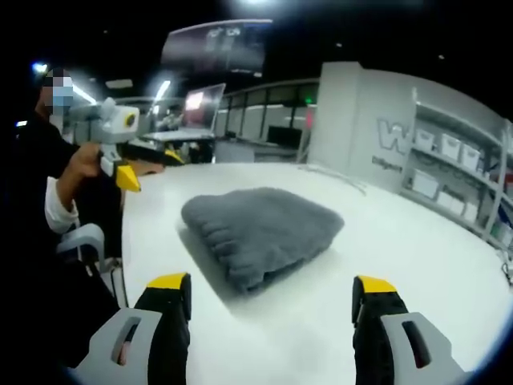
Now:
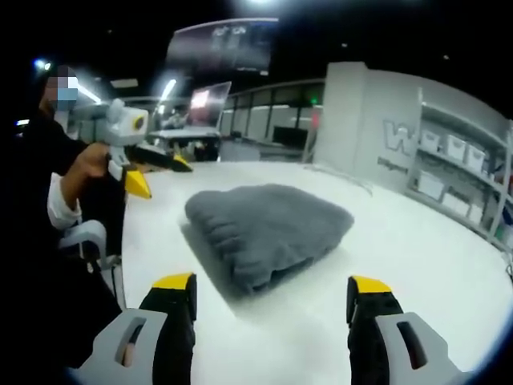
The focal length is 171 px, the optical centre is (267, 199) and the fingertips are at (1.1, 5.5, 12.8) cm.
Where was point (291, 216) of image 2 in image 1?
[283, 220]
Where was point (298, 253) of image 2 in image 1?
[289, 256]
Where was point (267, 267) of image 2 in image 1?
[259, 269]
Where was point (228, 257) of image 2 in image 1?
[223, 260]
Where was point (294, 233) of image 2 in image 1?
[286, 236]
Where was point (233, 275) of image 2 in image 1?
[228, 276]
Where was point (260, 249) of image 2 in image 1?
[253, 251]
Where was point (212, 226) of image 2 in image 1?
[207, 231]
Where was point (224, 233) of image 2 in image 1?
[218, 237]
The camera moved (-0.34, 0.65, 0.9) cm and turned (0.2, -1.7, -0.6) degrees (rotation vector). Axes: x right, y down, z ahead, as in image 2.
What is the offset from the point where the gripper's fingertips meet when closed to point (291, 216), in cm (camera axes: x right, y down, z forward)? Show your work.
Same point in image 1: (283, 220)
Lens distortion: small
Without the rotation = (283, 220) rotated by (-0.2, 1.7, 0.6) degrees = (288, 221)
Shift in y = 221 - 216 = 5 px, too small to triangulate
Estimated depth: about 19.8 cm
Right of the camera = (x - centre x) * depth / focal length = (291 - 267) * 19.8 / 171 = 2.8 cm
Down from the camera = (y - centre y) * depth / focal length = (216 - 199) * 19.8 / 171 = 2.0 cm
From the fingertips = (right, down, depth) - fingertips = (2.8, 2.0, 19.8) - (1.1, 5.5, 12.8) = (1.7, -3.5, 7.0) cm
Between the fingers? no
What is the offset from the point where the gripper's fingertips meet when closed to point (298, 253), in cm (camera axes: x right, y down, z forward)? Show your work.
Same point in image 1: (289, 256)
Lens distortion: small
Without the rotation = (289, 256) rotated by (-0.2, 1.7, 0.6) degrees = (294, 257)
Shift in x = 294 - 298 = -4 px, too small to triangulate
Estimated depth: about 15.3 cm
Right of the camera: about 2.9 cm
Down from the camera: about 5.1 cm
From the fingertips = (right, down, depth) - fingertips = (2.9, 5.1, 15.3) - (1.1, 5.5, 12.8) = (1.8, -0.4, 2.5) cm
Between the fingers? no
